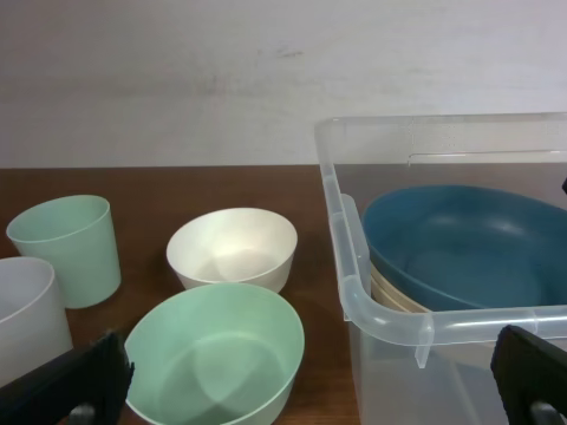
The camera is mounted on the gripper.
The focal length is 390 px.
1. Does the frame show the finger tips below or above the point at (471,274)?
Below.
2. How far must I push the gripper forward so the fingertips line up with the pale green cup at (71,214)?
0.25 metres.
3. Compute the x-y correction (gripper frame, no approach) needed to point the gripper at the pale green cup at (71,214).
Left 0.23 metres and down 0.08 metres.
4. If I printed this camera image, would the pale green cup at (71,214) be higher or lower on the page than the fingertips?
Higher.
